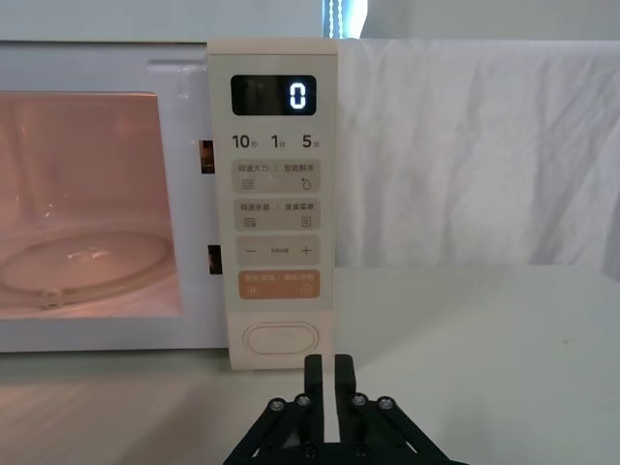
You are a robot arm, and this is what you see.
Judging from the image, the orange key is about 5.8 centimetres long.
